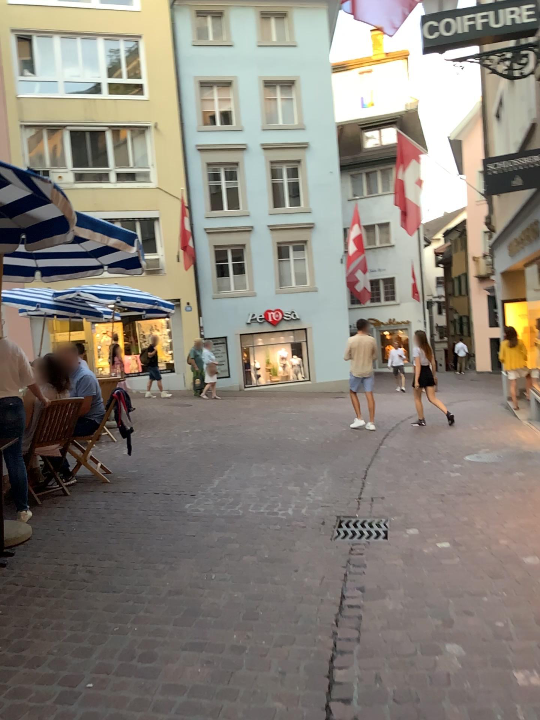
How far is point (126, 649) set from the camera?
2.61m

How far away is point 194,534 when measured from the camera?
13.4ft

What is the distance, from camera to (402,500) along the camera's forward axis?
15.4ft

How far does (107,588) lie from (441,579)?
1791mm

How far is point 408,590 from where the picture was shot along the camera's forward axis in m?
3.07

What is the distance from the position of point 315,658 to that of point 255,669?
10.0 inches

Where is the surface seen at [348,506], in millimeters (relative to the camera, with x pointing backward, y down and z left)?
(-4664, 1198, -622)

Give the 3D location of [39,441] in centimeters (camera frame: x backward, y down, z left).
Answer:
(-490, 73, 187)

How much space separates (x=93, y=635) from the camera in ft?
8.98

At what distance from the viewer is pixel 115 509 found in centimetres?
473

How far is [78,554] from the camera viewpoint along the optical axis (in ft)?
12.3

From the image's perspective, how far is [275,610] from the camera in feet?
9.66

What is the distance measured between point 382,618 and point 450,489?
2243 millimetres

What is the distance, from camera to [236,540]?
13.0 ft

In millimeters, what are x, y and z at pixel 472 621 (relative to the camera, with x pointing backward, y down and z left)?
(-2691, 1208, -914)
